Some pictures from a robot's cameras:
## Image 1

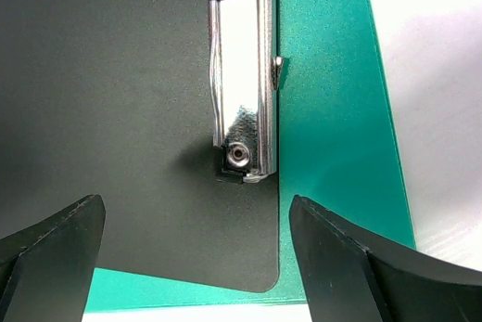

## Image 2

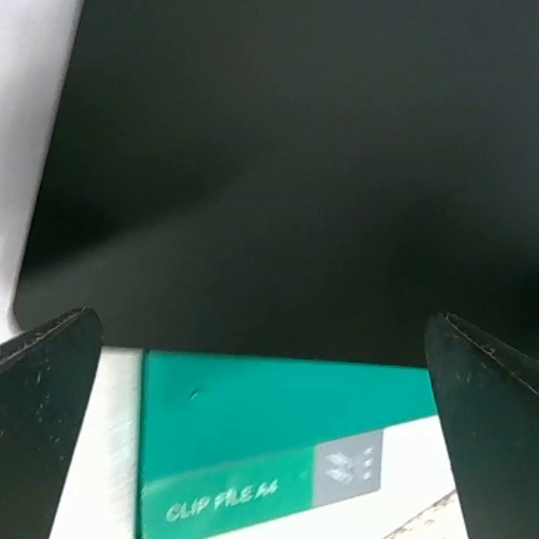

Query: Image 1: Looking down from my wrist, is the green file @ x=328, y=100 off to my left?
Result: no
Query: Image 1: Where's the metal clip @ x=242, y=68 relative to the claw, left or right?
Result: right
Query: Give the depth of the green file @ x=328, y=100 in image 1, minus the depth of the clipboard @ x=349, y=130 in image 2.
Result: -8.1 centimeters
